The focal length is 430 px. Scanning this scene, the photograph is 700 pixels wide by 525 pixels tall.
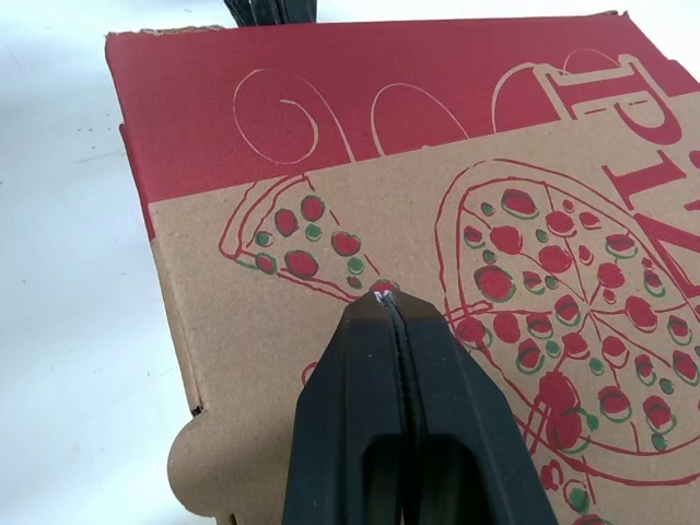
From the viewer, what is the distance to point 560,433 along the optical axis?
0.337ft

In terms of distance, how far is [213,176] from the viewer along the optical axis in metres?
0.110

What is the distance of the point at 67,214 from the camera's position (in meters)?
0.196

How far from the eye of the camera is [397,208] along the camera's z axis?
0.385 ft

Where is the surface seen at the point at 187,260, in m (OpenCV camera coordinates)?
(-0.039, -0.001, 0.101)

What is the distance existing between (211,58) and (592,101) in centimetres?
13.1

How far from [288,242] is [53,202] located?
15.5 cm

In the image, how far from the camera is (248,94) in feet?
0.397

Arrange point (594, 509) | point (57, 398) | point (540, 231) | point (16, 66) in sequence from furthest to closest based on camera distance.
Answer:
point (16, 66) → point (57, 398) → point (540, 231) → point (594, 509)

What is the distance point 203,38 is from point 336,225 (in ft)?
0.228

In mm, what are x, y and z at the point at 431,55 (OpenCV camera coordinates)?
(27, -71, 145)

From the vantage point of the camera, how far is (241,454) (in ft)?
0.282

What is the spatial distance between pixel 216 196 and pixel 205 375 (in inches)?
1.74

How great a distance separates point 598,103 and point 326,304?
0.128 metres

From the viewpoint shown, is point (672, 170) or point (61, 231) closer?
point (672, 170)

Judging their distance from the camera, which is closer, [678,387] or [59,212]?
[678,387]

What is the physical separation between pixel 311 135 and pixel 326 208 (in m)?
0.023

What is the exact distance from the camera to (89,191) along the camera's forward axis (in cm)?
20.2

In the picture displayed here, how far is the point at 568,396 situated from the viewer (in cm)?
10.7

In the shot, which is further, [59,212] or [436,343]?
[59,212]

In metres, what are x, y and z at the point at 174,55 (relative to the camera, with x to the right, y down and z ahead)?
(-0.050, -0.059, 0.119)

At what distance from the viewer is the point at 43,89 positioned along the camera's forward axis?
0.229 meters

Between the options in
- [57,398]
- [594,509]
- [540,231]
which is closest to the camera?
[594,509]
